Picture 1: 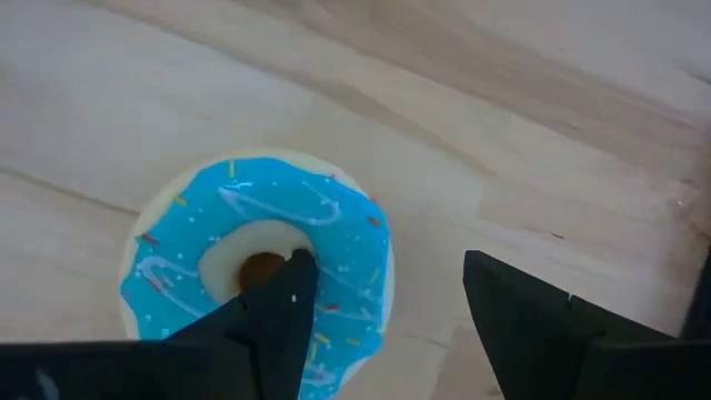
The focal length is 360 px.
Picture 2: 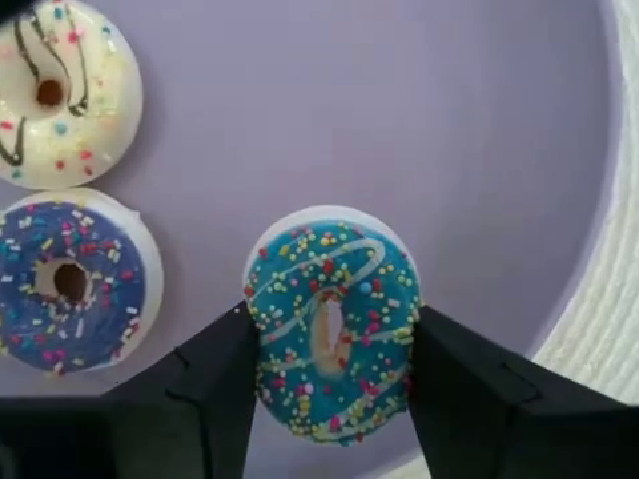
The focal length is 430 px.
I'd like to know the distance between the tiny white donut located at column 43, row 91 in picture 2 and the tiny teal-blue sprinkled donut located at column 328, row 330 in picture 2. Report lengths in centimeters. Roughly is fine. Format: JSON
{"estimate_cm": 9}
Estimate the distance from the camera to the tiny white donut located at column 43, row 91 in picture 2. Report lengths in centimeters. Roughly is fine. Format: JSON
{"estimate_cm": 10}
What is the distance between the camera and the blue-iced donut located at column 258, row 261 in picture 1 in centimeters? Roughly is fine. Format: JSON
{"estimate_cm": 10}
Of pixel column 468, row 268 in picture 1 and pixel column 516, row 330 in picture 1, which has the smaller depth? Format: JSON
{"estimate": "pixel column 516, row 330 in picture 1"}
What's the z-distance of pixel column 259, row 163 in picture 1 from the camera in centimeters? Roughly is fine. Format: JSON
{"estimate_cm": 10}
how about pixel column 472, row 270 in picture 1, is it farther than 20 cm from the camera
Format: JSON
{"estimate": false}
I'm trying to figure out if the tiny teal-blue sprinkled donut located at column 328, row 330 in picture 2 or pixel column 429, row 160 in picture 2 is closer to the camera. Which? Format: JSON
{"estimate": "tiny teal-blue sprinkled donut located at column 328, row 330 in picture 2"}
